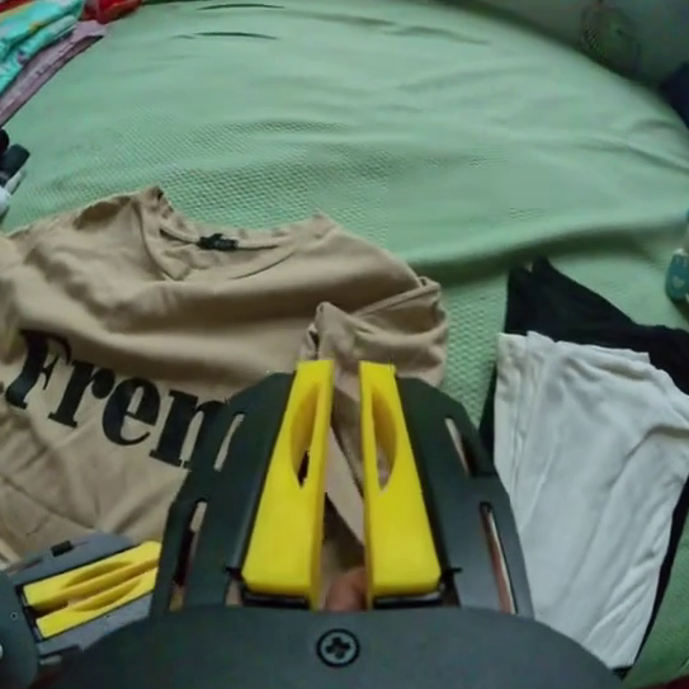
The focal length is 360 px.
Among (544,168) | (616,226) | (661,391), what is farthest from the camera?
(544,168)

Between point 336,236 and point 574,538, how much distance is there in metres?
0.366

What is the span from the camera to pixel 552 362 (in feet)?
0.955

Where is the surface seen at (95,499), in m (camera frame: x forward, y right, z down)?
(0.258, -0.228, 0.135)

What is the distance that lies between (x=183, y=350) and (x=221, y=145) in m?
0.292

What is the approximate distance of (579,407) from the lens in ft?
0.946

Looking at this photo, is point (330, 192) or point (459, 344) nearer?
point (459, 344)

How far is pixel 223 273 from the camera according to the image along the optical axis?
34.6 centimetres

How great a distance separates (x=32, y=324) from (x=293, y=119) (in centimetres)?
41.7

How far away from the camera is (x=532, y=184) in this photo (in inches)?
17.15

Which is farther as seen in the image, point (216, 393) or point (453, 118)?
point (453, 118)

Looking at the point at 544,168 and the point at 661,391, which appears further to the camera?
the point at 544,168

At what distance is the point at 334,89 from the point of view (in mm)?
495

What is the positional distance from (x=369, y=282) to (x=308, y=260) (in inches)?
2.56

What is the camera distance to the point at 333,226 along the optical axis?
367 millimetres

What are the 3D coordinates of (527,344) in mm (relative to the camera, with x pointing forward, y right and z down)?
(298, 164, -3)

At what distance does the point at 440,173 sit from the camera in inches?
16.73

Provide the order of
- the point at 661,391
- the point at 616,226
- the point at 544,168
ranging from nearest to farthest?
the point at 661,391 < the point at 616,226 < the point at 544,168

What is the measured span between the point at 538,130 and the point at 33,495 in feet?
2.873

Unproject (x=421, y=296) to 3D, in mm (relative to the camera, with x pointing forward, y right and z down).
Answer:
(320, 70, -45)

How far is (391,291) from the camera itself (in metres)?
0.327

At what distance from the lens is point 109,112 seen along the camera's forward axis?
0.458m

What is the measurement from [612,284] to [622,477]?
0.792 feet
